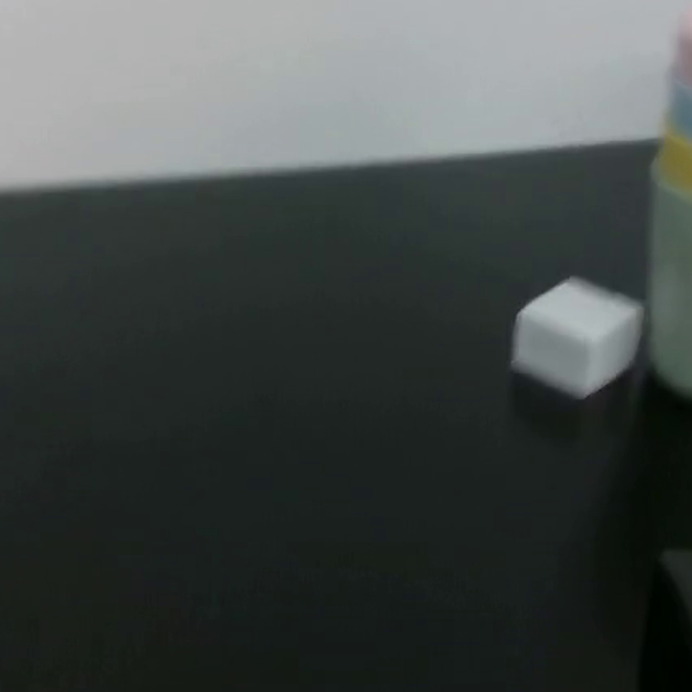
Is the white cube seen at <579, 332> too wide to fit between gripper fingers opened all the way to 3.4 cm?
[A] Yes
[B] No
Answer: [A]
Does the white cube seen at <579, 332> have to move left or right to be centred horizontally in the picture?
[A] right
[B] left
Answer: [B]
